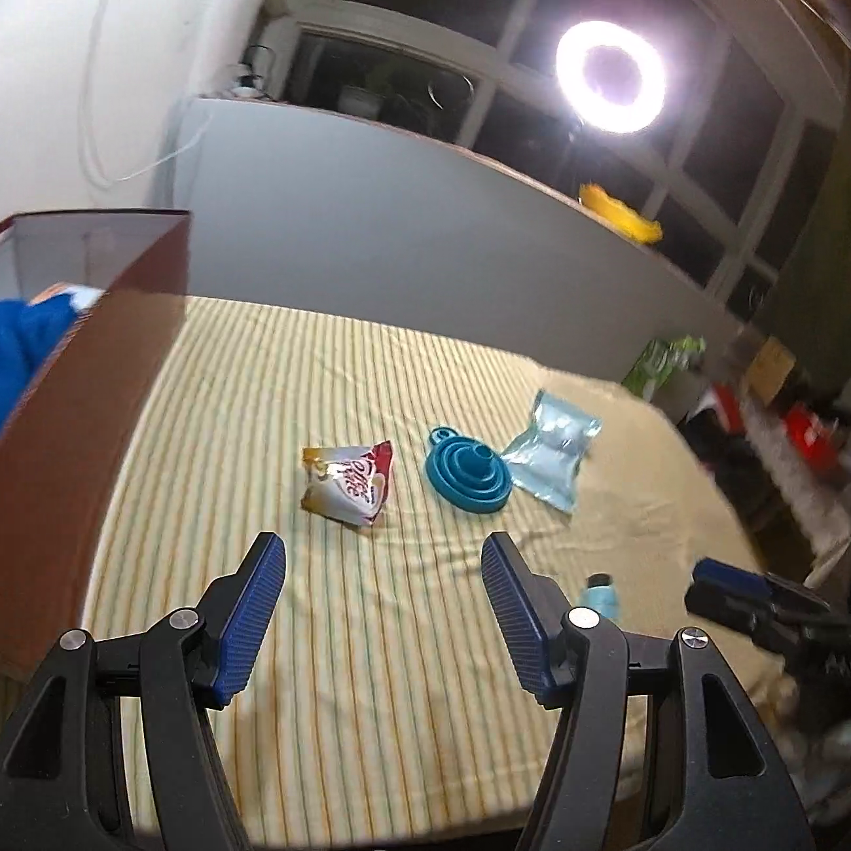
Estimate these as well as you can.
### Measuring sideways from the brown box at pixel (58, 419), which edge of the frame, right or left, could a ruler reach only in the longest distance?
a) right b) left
a)

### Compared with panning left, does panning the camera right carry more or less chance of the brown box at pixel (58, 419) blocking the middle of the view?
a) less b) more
a)

